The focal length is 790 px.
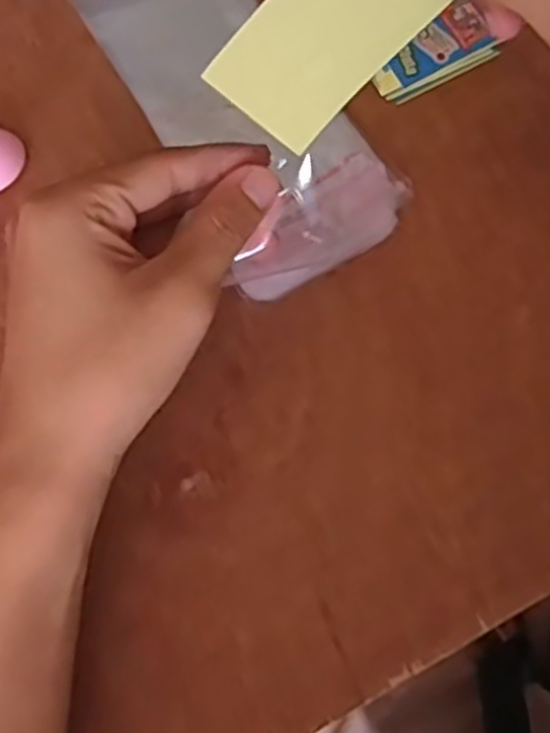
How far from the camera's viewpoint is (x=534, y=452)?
32.6 centimetres

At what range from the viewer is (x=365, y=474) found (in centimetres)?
33.0

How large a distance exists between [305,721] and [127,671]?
0.221ft

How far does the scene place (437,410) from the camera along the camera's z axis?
333 millimetres

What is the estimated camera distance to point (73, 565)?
0.880ft

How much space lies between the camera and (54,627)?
269 millimetres

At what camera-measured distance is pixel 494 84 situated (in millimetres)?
368

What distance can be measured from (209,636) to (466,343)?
153mm

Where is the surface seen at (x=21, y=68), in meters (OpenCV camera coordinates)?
(-0.134, -0.159, 0.396)

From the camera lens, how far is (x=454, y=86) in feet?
1.204

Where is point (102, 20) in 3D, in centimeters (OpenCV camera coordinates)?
(-9.1, -18.3, 39.0)

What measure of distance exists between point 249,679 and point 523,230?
0.700ft

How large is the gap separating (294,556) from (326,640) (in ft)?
0.102

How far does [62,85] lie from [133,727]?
0.289 meters

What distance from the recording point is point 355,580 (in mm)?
321

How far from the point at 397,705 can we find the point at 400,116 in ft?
1.222

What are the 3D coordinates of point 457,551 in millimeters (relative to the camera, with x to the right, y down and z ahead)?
(70, 67, 320)

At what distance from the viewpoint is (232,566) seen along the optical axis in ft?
1.067
